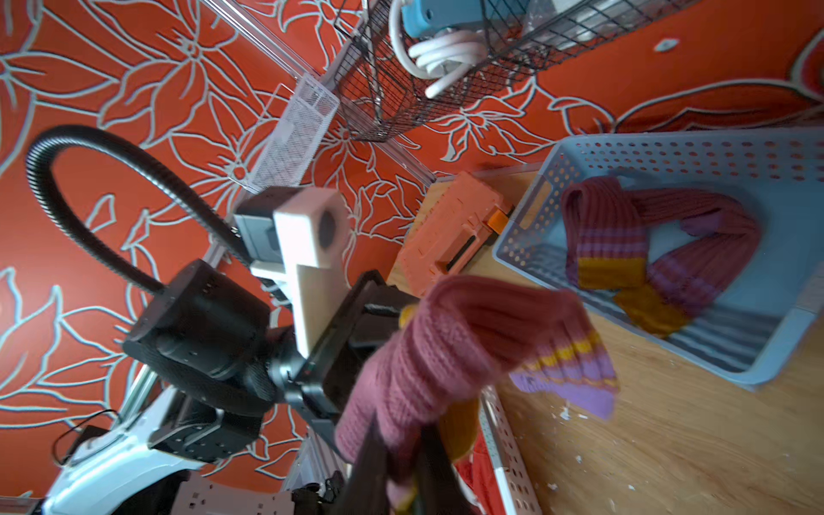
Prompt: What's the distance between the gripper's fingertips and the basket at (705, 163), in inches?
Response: I estimate 17.3 in.

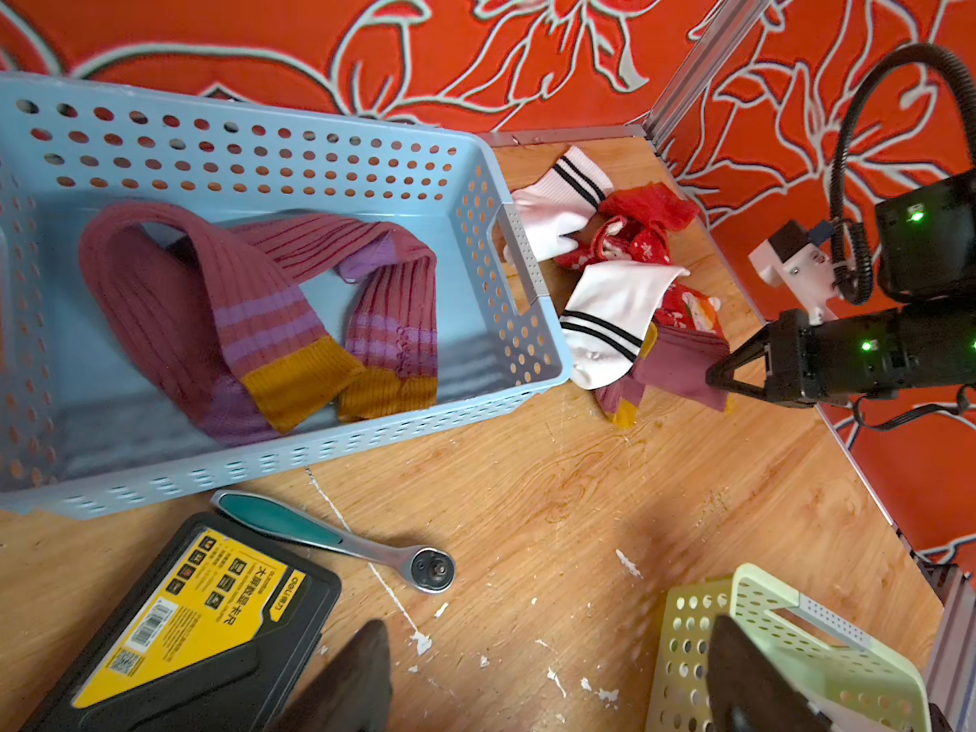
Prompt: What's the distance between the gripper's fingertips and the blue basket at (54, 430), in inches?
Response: I estimate 11.5 in.

